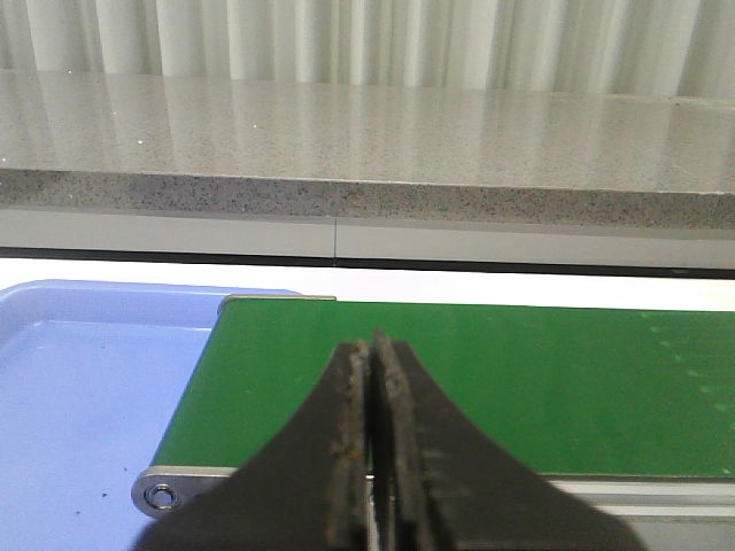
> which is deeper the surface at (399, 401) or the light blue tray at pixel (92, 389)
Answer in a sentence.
Between the surface at (399, 401) and the light blue tray at pixel (92, 389), the greater distance from the camera belongs to the light blue tray at pixel (92, 389).
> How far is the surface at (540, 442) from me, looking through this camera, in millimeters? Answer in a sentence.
The surface at (540, 442) is at a depth of 271 millimeters.
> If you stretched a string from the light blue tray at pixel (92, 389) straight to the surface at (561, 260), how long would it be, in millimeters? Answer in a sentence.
The light blue tray at pixel (92, 389) and the surface at (561, 260) sit about 447 millimeters from each other.
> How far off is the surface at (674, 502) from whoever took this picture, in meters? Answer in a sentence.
In this image, the depth of the surface at (674, 502) is roughly 0.252 meters.
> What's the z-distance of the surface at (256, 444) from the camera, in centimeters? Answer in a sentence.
The surface at (256, 444) lies at roughly 26.4 centimeters from the camera.
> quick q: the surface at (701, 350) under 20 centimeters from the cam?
no
